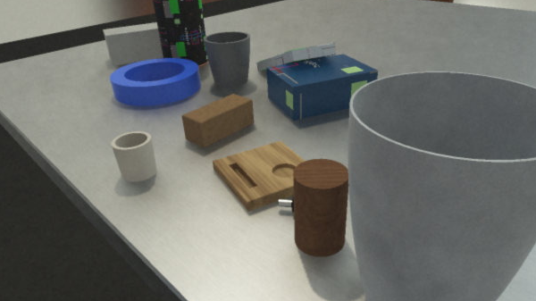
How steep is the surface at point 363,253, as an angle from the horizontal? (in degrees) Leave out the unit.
81
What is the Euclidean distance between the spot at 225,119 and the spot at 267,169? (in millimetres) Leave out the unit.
89
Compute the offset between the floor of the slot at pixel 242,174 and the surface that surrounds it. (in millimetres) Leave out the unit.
6
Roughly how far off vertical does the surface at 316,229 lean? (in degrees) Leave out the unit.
0
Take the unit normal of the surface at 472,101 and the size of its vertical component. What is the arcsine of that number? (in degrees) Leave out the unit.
1
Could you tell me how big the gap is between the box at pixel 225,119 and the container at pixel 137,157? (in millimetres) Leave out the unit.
47
